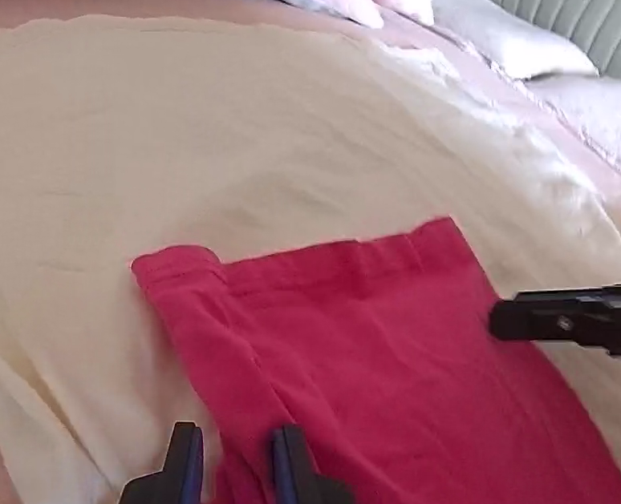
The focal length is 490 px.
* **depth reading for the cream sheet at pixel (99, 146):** 9.2 inches
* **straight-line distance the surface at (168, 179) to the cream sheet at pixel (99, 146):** 1.7 inches
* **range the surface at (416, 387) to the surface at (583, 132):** 25.6 inches
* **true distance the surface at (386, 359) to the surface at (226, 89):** 8.9 inches
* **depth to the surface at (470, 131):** 17.1 inches
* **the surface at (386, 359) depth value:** 7.1 inches
